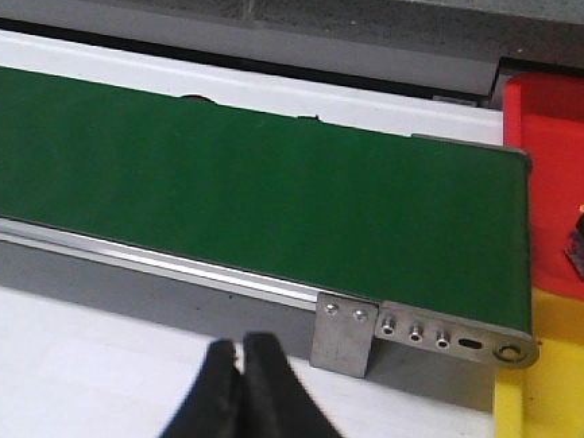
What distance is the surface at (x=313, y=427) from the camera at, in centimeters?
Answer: 8.3cm
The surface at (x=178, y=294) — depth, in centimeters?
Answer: 44.5cm
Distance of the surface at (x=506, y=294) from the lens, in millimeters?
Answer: 366mm
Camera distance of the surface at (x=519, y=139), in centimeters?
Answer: 53.8cm
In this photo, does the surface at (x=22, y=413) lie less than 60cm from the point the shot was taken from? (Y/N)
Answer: Y
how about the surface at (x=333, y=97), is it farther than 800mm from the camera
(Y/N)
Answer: N
